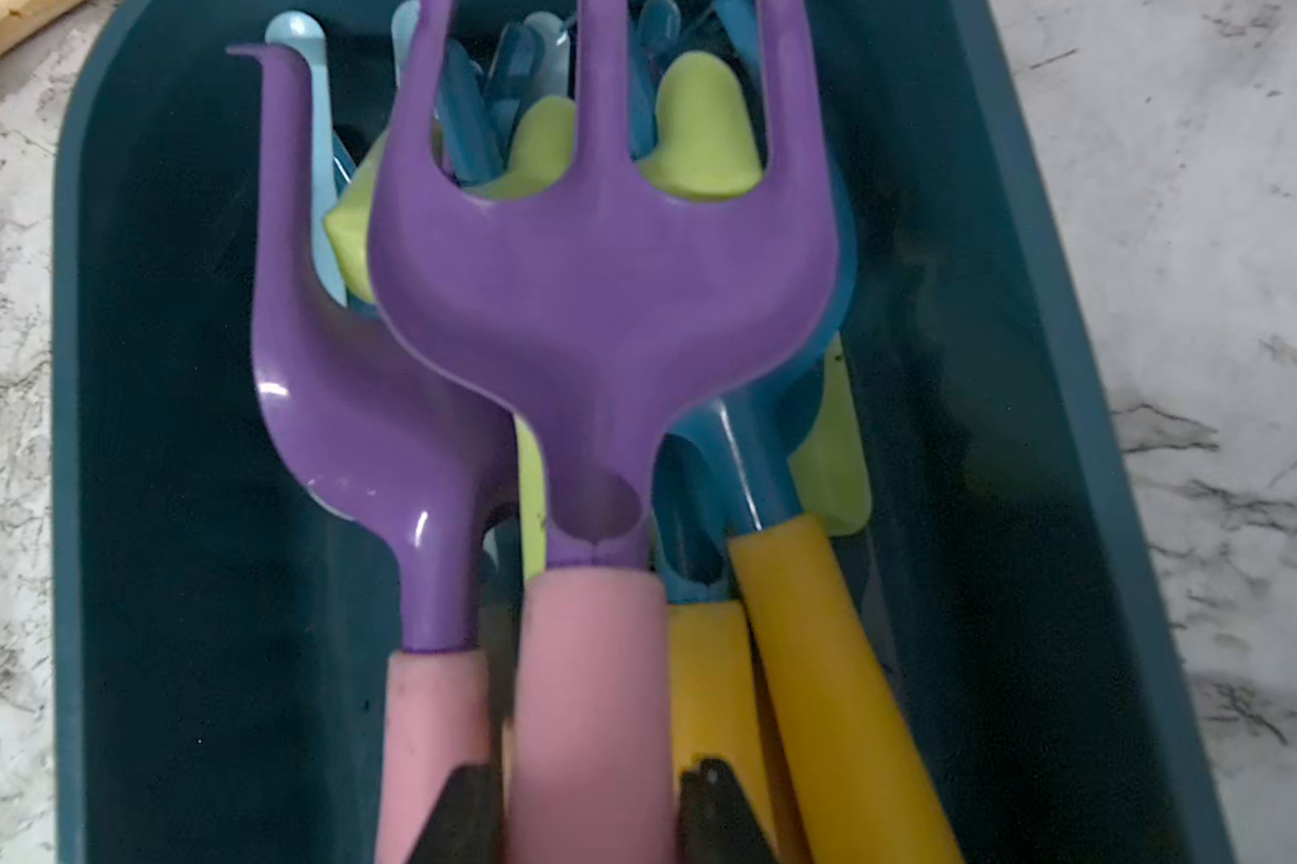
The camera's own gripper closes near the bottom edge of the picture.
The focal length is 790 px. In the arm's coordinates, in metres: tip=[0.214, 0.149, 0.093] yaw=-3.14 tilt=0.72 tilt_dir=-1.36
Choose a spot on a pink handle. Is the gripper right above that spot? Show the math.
Pink handle: pixel (592, 742)
Where the gripper would land: (592, 817)
Error right in the image ≈ 0.002 m
Error up in the image ≈ 0.010 m
Image right, in the arm's axes = (cos(yaw), sin(yaw)) = (cos(-3.14), sin(-3.14)) = (-1.000, -0.002)
Image up, in the arm's axes = (-sin(yaw), cos(yaw)) = (0.002, -1.000)
Move = error right * image right + error up * image up = 0.002 * (-1.000, -0.002) + 0.010 * (0.002, -1.000) = (-0.002, -0.010) m
New position = tip + move = (0.214, 0.149) + (-0.002, -0.010) = (0.212, 0.139) m
Length of the move = sqrt((-0.002)^2 + (-0.010)^2) = 0.010 m
Lined up (within 0.02 m)? 0.010 < 0.02, so yes
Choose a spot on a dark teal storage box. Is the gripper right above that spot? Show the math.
Dark teal storage box: pixel (75, 417)
Where the gripper would land: (592, 817)
Error right in the image ≈ -0.097 m
Error up in the image ≈ 0.050 m
Image right, in the arm's axes = (cos(yaw), sin(yaw)) = (cos(-3.14), sin(-3.14)) = (-1.000, -0.002)
Image up, in the arm's axes = (-sin(yaw), cos(yaw)) = (0.002, -1.000)
Move = error right * image right + error up * image up = -0.097 * (-1.000, -0.002) + 0.050 * (0.002, -1.000) = (0.097, -0.050) m
New position = tip + move = (0.214, 0.149) + (0.097, -0.050) = (0.311, 0.099) m
Length of the move = sqrt(0.097^2 + (-0.050)^2) = 0.109 m
Lined up (within 0.02 m)? 0.109 >= 0.02, so no
